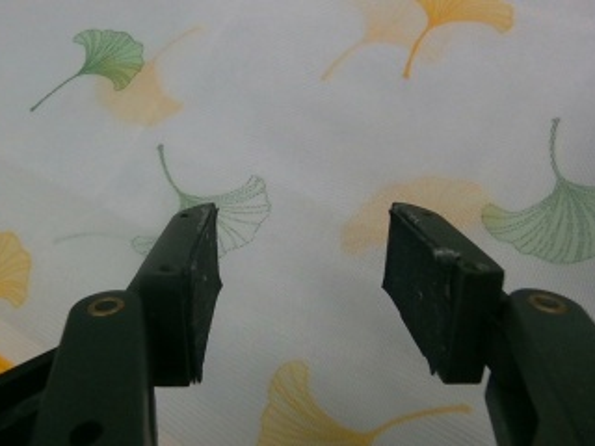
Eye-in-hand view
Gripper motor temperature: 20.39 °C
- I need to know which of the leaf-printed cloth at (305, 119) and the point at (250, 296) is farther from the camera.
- It would be the leaf-printed cloth at (305, 119).
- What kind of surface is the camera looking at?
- A pale cloth with a printed pattern
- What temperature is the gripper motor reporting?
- The gripper motor is reporting 20.39 °C.
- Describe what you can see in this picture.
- Two dark gripper fingers reach in from the lower left and lower right, with an open gap between them. Behind them is a whitish surface printed with green, yellow and orange ginkgo leaves. No separate object is sitting between the fingers.
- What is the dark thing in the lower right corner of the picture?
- A gripper finger
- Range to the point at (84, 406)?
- Maybe 5.0 centimetres.
